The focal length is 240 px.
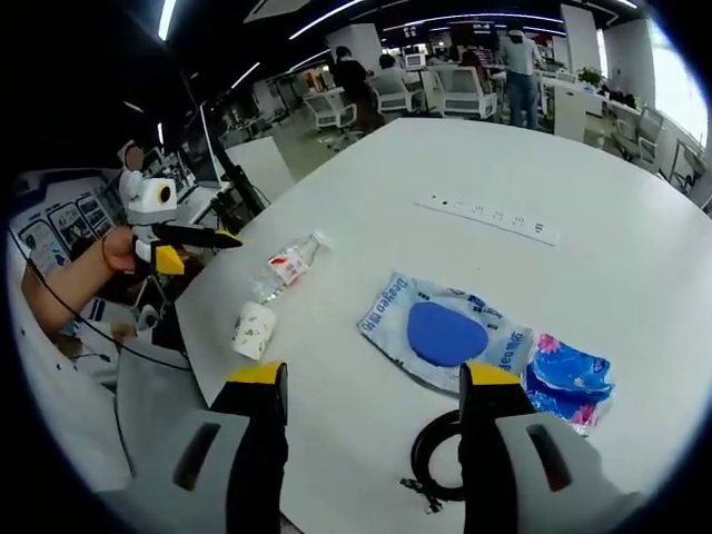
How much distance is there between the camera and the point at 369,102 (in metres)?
2.946

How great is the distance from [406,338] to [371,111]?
3550 millimetres

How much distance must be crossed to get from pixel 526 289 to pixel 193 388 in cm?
61.1

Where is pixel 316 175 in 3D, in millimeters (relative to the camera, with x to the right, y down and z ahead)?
(-176, -281, 741)

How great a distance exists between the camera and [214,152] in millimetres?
585

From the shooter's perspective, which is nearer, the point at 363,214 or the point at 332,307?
the point at 332,307

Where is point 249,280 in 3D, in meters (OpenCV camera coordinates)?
(-0.263, 0.048, 0.469)

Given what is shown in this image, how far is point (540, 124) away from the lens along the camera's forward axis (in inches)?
73.98

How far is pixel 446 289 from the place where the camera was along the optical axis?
0.314 metres

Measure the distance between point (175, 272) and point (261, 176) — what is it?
2.053 metres

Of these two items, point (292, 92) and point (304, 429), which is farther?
point (292, 92)

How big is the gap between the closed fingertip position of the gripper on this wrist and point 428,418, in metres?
0.165

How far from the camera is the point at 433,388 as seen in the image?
0.787ft

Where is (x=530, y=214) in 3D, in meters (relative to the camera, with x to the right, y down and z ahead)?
(0.311, -0.087, 0.373)

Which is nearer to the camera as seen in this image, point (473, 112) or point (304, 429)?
point (304, 429)

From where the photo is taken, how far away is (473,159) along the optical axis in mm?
557

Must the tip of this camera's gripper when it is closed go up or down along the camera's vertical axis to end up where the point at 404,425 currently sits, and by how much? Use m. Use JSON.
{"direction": "down", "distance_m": 0.136}

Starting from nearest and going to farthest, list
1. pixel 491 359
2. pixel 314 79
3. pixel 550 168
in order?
pixel 491 359, pixel 550 168, pixel 314 79

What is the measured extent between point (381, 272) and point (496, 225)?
22.7 centimetres

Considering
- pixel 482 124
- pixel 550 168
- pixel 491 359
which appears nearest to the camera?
pixel 491 359

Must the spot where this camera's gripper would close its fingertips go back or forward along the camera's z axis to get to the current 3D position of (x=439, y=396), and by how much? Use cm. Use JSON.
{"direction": "forward", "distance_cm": 10.3}

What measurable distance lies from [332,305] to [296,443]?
221 mm

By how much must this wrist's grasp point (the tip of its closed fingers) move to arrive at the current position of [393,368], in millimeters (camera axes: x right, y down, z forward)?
(19, 83, 144)

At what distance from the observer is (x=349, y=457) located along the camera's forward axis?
0.202 metres

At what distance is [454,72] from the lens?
168.7 centimetres

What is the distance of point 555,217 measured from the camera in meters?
0.347

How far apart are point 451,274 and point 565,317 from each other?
19.2 centimetres
